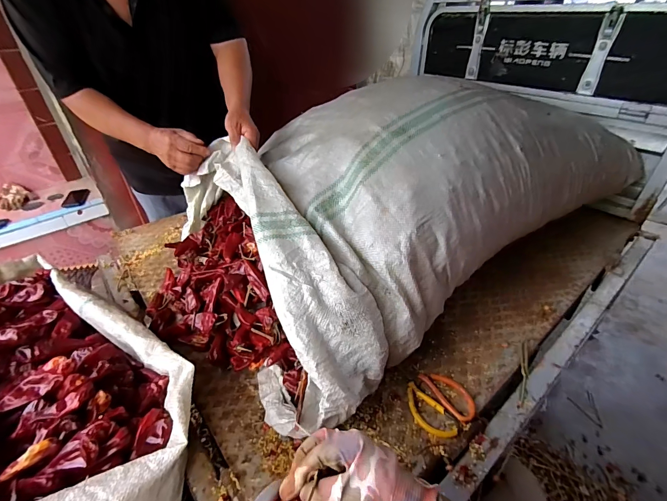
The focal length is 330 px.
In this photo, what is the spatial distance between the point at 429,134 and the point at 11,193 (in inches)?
65.10

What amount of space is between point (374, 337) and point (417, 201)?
23.3cm

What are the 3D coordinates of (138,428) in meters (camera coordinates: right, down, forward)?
(-0.240, 0.219, 0.408)

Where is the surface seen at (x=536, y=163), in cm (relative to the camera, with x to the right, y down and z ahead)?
(40.2, -17.2, 65.6)

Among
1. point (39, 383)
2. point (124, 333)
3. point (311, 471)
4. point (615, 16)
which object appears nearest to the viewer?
point (311, 471)

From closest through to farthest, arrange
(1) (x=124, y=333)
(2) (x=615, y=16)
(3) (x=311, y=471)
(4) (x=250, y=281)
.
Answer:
1. (3) (x=311, y=471)
2. (1) (x=124, y=333)
3. (4) (x=250, y=281)
4. (2) (x=615, y=16)

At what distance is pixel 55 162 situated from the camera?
1419 mm

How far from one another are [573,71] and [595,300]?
0.575 metres

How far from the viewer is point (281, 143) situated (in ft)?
2.474

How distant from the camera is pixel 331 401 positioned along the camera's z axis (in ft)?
1.437

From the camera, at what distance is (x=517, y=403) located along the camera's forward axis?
21.12 inches

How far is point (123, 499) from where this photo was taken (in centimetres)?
31.6

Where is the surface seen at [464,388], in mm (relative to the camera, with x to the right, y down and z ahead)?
(215, 226, 544)

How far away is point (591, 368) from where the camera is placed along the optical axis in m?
1.098

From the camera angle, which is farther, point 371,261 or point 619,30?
point 619,30

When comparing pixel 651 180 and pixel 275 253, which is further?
pixel 651 180

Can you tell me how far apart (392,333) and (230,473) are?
0.987 feet

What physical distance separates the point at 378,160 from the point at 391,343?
0.316 m

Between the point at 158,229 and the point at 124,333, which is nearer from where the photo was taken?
the point at 124,333

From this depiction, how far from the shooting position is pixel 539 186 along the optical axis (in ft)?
2.184

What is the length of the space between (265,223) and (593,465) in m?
1.036

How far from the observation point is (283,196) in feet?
1.945

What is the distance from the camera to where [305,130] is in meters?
0.737
